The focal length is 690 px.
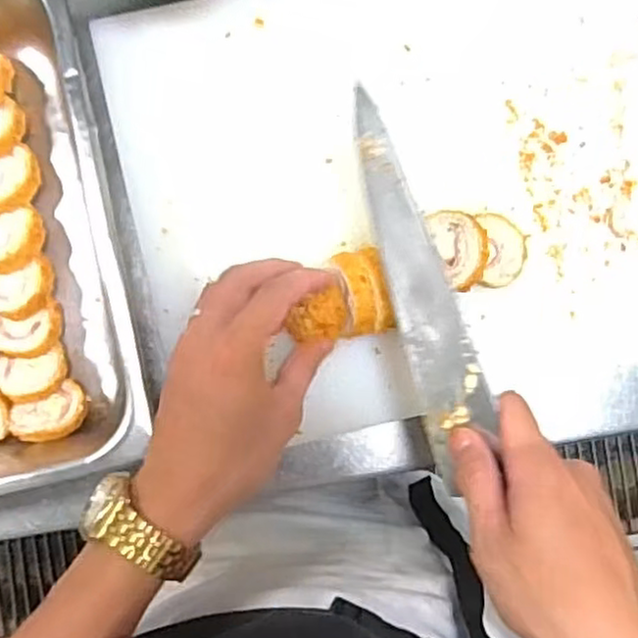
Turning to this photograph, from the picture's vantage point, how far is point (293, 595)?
40.8 centimetres

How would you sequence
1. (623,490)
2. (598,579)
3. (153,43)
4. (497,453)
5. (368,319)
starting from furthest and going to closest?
(623,490), (153,43), (368,319), (497,453), (598,579)

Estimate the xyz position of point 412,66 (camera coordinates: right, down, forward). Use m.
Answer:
(0.065, -0.174, 0.475)

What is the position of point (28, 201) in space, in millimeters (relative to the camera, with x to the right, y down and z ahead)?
(-193, -79, 482)

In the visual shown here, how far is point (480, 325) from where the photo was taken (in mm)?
468

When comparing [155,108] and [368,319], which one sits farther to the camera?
[155,108]

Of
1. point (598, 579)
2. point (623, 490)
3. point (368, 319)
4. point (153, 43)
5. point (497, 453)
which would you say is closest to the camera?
point (598, 579)

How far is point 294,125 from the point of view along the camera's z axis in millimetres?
481

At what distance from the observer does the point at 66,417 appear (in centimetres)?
46.2

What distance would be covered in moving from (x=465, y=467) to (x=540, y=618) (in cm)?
8.2

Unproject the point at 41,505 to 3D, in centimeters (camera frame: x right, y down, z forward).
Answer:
(-19.1, 12.9, 49.7)

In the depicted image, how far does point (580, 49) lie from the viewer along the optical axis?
473 mm

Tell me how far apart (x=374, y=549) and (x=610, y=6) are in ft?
1.365

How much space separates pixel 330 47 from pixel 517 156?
5.87 inches

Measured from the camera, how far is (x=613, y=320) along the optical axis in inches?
18.29

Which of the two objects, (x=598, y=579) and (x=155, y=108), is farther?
(x=155, y=108)

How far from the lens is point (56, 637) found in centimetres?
34.5

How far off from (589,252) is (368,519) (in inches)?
10.40

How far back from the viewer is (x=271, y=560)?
469 mm

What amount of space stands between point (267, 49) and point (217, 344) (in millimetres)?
232

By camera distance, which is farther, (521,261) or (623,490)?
(623,490)

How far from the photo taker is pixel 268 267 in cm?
43.4

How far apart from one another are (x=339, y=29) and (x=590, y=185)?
0.671 feet
